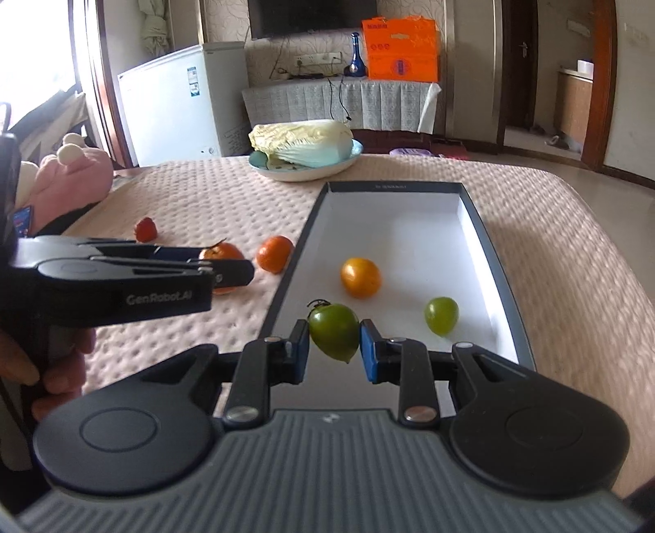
### Which has the larger depth value, the green tomato located at (333, 336) or the grey shallow box located at (507, 283)?
[A] the grey shallow box
[B] the green tomato
A

### Which has the larger depth value, the yellow-orange fruit located at (361, 276) or the green grape located at (441, 315)?
[A] the yellow-orange fruit
[B] the green grape
A

### What gripper opening do I need for the yellow-orange fruit located at (361, 276)?
[A] 4 cm
[B] 2 cm
A

